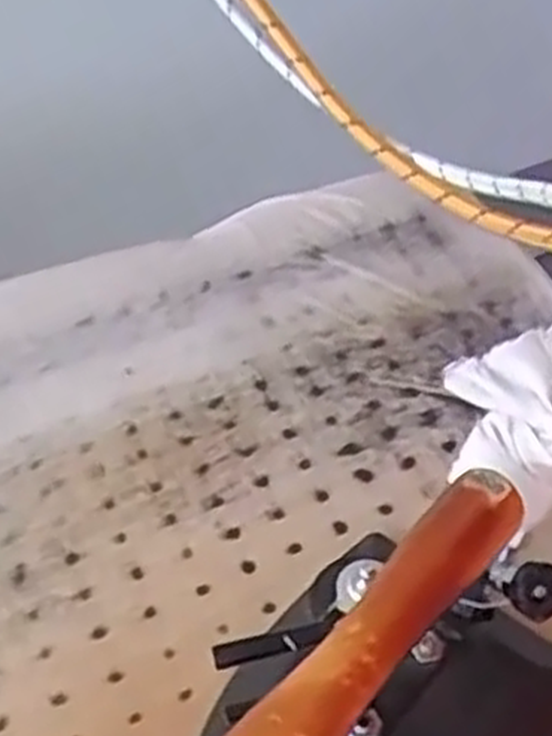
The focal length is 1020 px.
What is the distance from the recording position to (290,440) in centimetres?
54.6

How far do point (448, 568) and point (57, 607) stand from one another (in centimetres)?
20.6

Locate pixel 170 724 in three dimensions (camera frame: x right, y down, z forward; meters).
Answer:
(-0.045, 0.156, 0.447)

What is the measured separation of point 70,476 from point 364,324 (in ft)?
0.620

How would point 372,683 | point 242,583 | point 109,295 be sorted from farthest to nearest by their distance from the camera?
point 109,295 > point 242,583 > point 372,683

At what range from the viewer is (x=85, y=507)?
523 mm

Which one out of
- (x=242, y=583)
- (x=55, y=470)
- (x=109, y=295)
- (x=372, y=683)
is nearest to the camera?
(x=372, y=683)

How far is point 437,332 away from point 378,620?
27.3cm

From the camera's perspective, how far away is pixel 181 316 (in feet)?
2.014

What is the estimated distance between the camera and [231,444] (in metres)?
0.548

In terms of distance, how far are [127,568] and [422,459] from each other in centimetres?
16.1

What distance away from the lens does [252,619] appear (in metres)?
0.480

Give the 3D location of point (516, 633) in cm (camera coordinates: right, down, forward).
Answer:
(10.7, 11.9, 44.3)

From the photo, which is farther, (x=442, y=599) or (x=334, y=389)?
(x=334, y=389)

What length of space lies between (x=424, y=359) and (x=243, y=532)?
15.1 centimetres

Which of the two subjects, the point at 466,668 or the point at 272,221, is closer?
the point at 466,668

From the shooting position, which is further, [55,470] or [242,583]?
[55,470]

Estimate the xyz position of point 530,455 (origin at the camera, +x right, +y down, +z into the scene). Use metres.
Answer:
(0.107, 0.037, 0.419)

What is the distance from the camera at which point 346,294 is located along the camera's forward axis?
61.8cm

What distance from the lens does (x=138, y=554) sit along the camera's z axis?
50.4 centimetres

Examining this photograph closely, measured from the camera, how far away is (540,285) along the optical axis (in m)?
0.618

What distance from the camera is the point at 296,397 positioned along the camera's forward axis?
565mm

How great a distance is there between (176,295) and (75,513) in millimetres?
157
